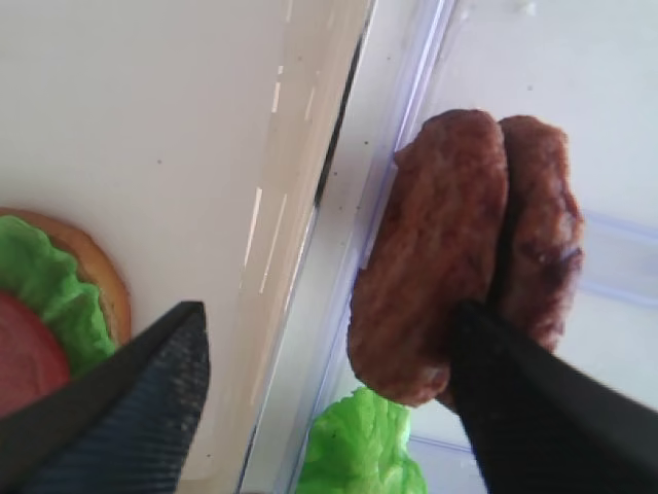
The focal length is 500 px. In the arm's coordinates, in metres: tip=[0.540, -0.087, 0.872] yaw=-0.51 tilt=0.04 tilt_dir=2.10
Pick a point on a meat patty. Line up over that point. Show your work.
Meat patty: pixel (433, 259)
Going straight down, the gripper lands at: (336, 214)
Offset right in the image ≈ 0.025 m
Offset up in the image ≈ 0.017 m (as if seen from straight overhead; perspective puts the point's pixel below the landing spot)
Image right, in the arm's axes = (cos(yaw), sin(yaw)) = (cos(-0.51), sin(-0.51)) = (0.873, -0.488)
Image up, in the arm's axes = (-sin(yaw), cos(yaw)) = (0.488, 0.873)
Move = offset right × image right + offset up × image up = 0.025 × (0.873, -0.488) + 0.017 × (0.488, 0.873) = (0.030, 0.003) m
New position = tip + move = (0.540, -0.087) + (0.030, 0.003) = (0.570, -0.084) m
Distance to move = √(0.030² + 0.003²) = 0.030 m
Lined up to begin with (within 0.02 m)? 0.030 ≥ 0.02, so no
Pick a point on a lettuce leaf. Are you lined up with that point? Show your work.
Lettuce leaf: pixel (37, 272)
Going straight down, the gripper lands at: (336, 214)
Offset right in the image ≈ -0.113 m
Offset up in the image ≈ -0.017 m
Image right, in the arm's axes = (cos(yaw), sin(yaw)) = (cos(-0.51), sin(-0.51)) = (0.873, -0.488)
Image up, in the arm's axes = (-sin(yaw), cos(yaw)) = (0.488, 0.873)
Move = offset right × image right + offset up × image up = -0.113 × (0.873, -0.488) + (-0.017) × (0.488, 0.873) = (-0.107, 0.040) m
New position = tip + move = (0.540, -0.087) + (-0.107, 0.040) = (0.433, -0.047) m
Distance to move = √((-0.107)² + 0.040²) = 0.114 m
Lined up (within 0.02 m)? 0.114 ≥ 0.02, so no
